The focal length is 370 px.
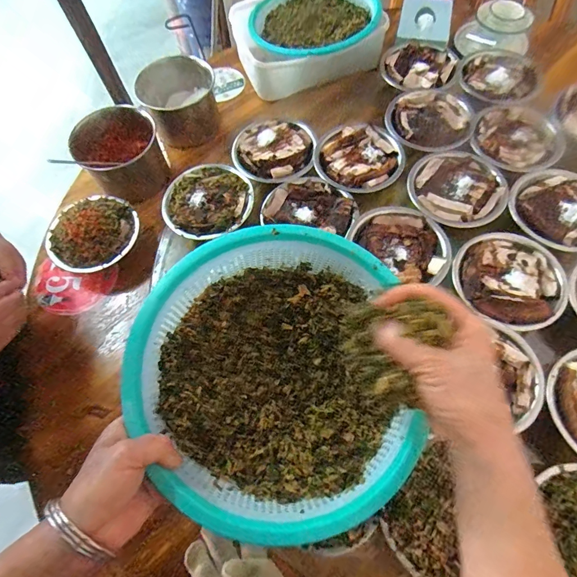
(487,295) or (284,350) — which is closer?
(284,350)

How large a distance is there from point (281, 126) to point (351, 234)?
0.881 feet

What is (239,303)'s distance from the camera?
1.341ft

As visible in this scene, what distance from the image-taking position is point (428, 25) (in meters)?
0.826

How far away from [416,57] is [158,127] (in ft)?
1.810

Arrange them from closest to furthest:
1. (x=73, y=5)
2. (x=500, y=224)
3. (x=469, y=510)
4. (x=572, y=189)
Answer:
(x=469, y=510) < (x=572, y=189) < (x=500, y=224) < (x=73, y=5)

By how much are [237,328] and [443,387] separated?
8.62 inches

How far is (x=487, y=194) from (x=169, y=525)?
2.250 ft

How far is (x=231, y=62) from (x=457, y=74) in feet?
1.788

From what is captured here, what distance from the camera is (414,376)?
0.858 feet

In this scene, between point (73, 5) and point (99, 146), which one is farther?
point (73, 5)

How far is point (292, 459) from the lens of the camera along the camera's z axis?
0.359 metres

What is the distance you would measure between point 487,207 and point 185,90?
0.652m

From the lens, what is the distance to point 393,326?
0.891ft

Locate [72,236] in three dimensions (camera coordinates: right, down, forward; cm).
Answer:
(-35.5, -8.6, 61.5)

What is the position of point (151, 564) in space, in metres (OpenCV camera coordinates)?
(-0.180, 0.363, 0.491)

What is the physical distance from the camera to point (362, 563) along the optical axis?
469 millimetres

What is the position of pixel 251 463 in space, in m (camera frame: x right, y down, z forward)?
(-0.035, 0.167, 0.357)

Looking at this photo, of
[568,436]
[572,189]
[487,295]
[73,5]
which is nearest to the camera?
[568,436]

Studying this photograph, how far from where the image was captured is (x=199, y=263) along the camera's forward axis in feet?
1.204

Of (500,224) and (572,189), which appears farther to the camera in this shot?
(500,224)

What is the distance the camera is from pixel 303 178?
0.662m

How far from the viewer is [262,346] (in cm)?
40.6
